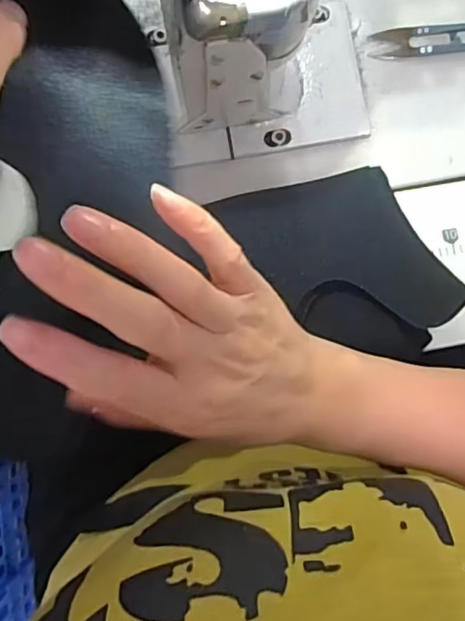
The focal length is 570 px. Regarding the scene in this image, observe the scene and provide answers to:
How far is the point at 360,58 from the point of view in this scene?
1.270 ft

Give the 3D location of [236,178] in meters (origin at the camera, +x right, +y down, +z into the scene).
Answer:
(0.003, -0.094, 0.388)

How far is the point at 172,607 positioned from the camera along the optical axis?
0.226m

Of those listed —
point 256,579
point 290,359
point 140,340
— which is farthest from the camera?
point 290,359

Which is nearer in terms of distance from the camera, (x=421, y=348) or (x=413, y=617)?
(x=413, y=617)

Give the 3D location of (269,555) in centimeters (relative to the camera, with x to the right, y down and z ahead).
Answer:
(1.6, 9.5, 24.7)

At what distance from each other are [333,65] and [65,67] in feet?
0.700

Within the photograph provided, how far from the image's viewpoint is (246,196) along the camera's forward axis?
0.389 metres

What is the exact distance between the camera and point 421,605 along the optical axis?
0.225 metres

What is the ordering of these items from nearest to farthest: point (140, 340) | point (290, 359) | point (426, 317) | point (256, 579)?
point (140, 340) → point (256, 579) → point (290, 359) → point (426, 317)

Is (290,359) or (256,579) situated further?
(290,359)

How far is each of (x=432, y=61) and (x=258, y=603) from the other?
35.5 centimetres

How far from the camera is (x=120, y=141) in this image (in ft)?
0.882

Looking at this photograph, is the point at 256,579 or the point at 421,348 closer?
the point at 256,579

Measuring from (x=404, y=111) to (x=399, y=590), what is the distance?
0.300m

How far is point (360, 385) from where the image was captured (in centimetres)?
29.2

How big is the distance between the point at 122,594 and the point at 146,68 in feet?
0.731

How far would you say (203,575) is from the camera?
0.236 metres

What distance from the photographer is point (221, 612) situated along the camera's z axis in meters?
0.228

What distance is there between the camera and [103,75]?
25.4 cm

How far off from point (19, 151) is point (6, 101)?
0.067ft

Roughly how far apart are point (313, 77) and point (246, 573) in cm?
30.6

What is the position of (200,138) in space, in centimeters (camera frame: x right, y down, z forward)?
(-2.2, -12.0, 37.9)
